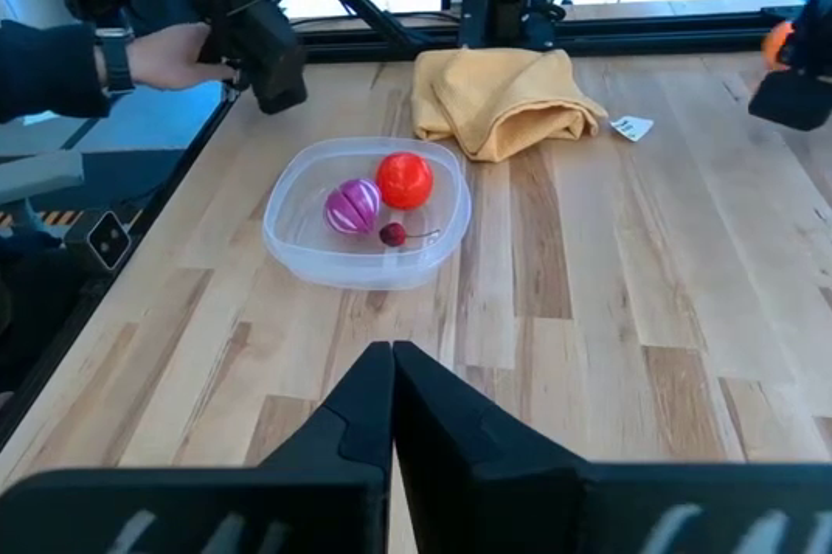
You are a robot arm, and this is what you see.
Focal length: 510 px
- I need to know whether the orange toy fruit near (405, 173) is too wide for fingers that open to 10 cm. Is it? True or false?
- False.
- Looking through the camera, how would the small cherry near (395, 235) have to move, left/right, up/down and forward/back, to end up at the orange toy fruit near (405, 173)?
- Right 1.1 cm, up 5.8 cm and forward 1.2 cm.
